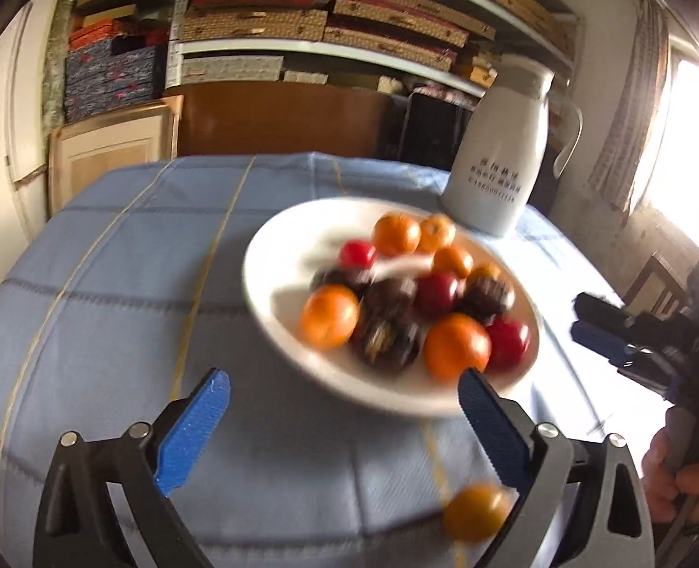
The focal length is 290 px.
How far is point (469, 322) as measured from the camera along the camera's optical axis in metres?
0.175

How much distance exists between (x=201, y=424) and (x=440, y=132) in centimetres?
119.5

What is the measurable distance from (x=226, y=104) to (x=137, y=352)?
1.025 m

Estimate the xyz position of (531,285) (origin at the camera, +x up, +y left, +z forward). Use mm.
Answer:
(0, -243, 326)

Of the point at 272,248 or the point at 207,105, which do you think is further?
the point at 207,105

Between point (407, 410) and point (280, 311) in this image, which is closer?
point (407, 410)

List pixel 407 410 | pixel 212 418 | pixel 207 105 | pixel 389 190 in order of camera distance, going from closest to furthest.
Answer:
pixel 212 418, pixel 407 410, pixel 389 190, pixel 207 105

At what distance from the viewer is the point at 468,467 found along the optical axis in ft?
0.464

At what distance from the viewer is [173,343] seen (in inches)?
6.73

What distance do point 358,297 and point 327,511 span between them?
135mm

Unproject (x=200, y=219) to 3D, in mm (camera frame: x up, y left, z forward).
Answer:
(76, 173, 296)

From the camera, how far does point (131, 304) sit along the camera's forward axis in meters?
0.185

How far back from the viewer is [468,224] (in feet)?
1.361

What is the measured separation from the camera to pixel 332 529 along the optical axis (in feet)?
0.347

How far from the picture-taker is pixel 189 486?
10.5 cm

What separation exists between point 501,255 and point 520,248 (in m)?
0.077

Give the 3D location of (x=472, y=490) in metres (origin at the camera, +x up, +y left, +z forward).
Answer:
(-0.104, -0.064, 0.108)

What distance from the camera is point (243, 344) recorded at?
18.5 cm

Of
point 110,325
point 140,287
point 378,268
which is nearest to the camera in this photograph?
point 110,325

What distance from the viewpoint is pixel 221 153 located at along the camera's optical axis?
3.043 ft

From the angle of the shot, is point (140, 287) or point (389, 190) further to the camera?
point (389, 190)

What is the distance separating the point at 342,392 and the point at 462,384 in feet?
0.192

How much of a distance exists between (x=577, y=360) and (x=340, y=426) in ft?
0.870
